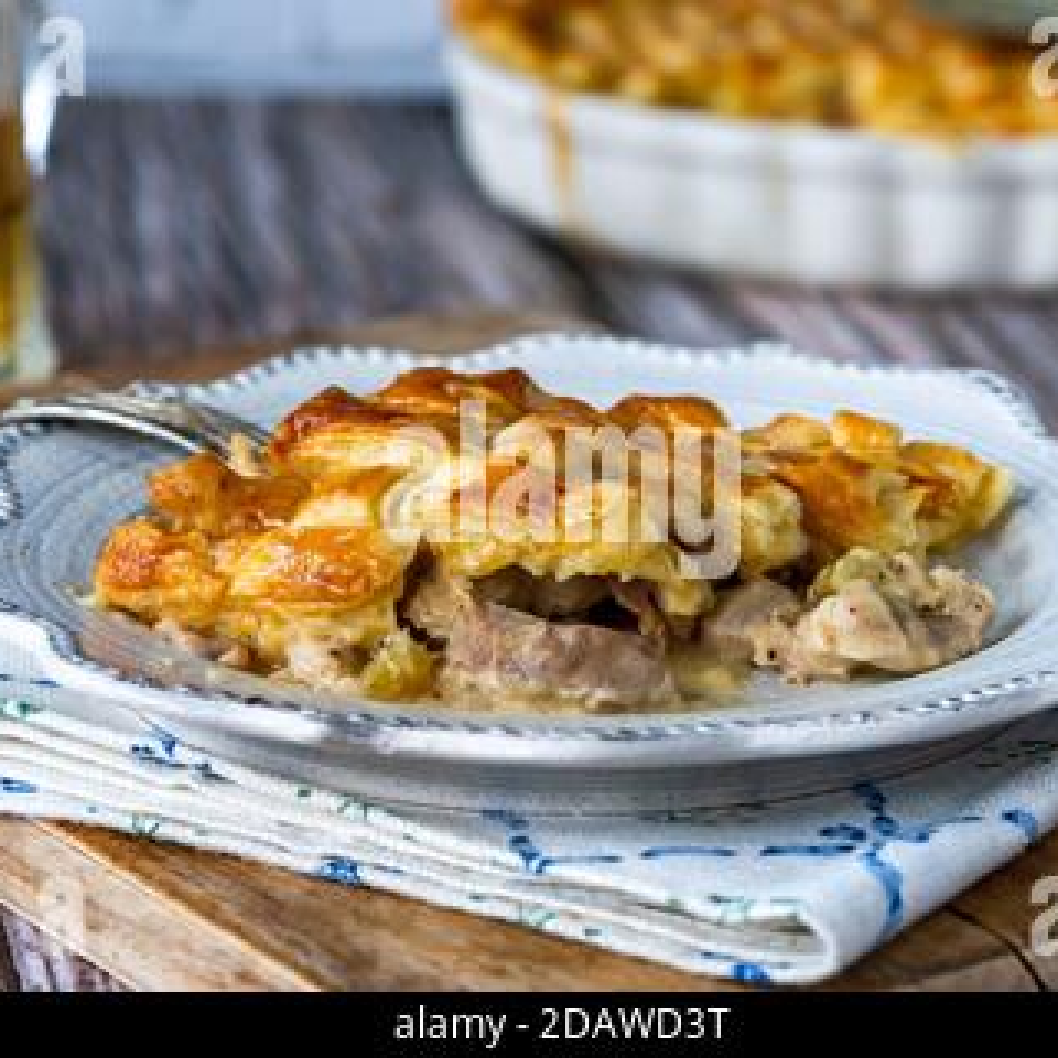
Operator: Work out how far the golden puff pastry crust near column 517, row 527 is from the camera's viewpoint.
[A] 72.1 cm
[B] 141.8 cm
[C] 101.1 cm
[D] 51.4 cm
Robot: [A]
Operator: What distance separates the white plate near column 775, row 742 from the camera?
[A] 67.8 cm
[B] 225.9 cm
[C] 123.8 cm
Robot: [A]
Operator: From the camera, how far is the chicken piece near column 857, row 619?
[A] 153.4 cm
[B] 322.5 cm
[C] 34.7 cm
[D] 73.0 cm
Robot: [D]
